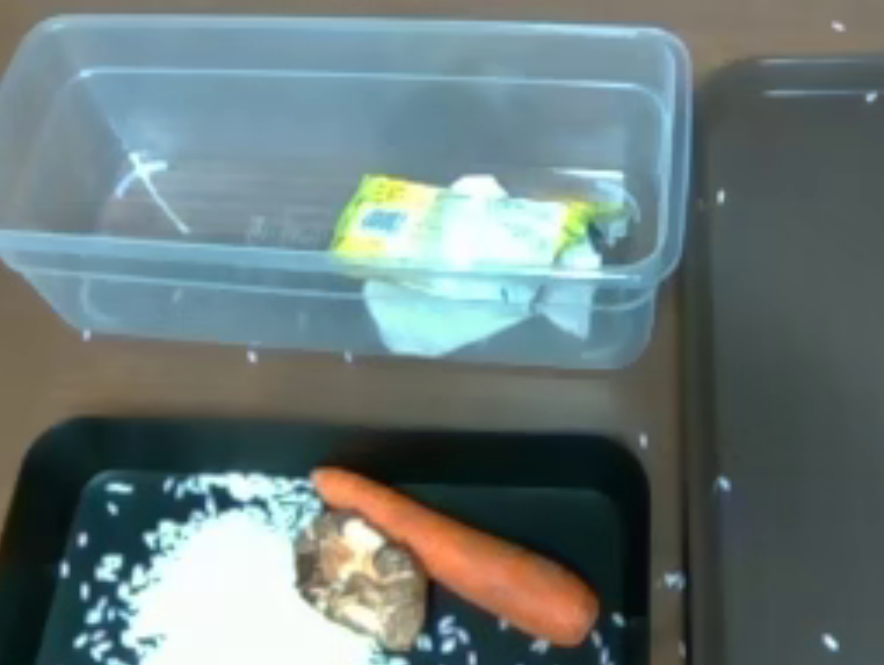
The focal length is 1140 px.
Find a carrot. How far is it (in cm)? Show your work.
Location: (478, 565)
Endpoints: (319, 486), (593, 623)
Apparent size = sqrt((593 - 319)^2 + (623 - 486)^2) = 306 px
Real size: about 13.0 cm
Distance from the camera = focal length * real size / apparent size = 1140 * 13.0 / 306 = 48.4 cm
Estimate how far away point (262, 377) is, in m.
0.544
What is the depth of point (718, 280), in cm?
54.0
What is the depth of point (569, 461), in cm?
49.4
